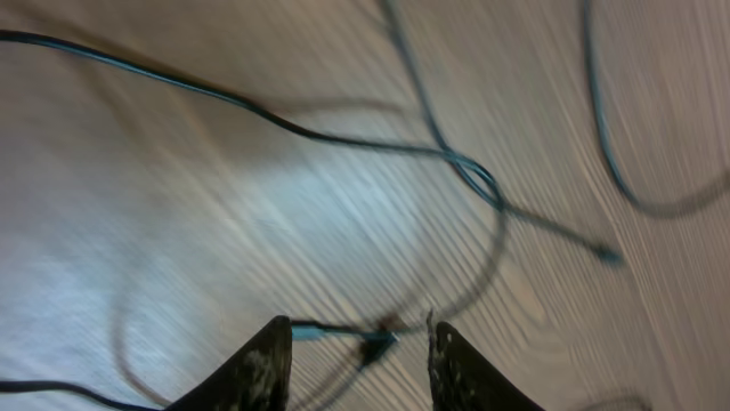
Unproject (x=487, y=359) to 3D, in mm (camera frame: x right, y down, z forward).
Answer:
(104, 131, 316)

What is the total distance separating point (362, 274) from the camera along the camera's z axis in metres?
0.260

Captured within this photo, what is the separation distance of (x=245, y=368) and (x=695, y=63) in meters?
0.379

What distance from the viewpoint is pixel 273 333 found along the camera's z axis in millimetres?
81

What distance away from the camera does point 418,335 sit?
11.37 inches

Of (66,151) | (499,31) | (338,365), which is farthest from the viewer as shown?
(338,365)

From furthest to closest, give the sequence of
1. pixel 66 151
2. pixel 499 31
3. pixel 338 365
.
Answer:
pixel 338 365 > pixel 499 31 > pixel 66 151

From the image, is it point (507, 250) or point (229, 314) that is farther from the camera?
point (507, 250)

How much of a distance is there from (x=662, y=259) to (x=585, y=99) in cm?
18.6

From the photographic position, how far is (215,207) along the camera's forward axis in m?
0.220

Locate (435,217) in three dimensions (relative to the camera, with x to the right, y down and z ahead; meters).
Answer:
(0.048, 0.008, 0.262)

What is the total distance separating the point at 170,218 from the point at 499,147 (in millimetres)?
218

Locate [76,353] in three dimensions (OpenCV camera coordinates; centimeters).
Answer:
(-17.6, 9.0, 22.3)

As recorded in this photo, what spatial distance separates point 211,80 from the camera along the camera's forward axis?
0.200 meters

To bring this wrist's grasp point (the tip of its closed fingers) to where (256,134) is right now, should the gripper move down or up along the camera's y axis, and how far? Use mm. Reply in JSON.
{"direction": "up", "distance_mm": 75}

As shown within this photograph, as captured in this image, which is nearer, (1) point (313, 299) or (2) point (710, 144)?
(1) point (313, 299)

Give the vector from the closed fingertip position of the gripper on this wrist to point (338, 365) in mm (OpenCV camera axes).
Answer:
(-20, 86, 182)

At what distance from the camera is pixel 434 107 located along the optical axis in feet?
0.784

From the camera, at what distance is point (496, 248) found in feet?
0.933

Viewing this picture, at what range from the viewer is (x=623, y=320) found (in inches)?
13.80

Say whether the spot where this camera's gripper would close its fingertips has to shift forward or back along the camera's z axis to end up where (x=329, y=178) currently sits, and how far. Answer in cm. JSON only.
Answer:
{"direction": "forward", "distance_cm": 13.8}

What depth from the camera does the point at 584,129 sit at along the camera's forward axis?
0.902ft

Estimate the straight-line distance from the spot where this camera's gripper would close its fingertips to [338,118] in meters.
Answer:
0.157

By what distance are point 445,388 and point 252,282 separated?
7.25 inches

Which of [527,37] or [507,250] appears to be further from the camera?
[507,250]

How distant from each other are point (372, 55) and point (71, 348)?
0.253 m

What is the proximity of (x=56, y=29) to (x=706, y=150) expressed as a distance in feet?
1.523
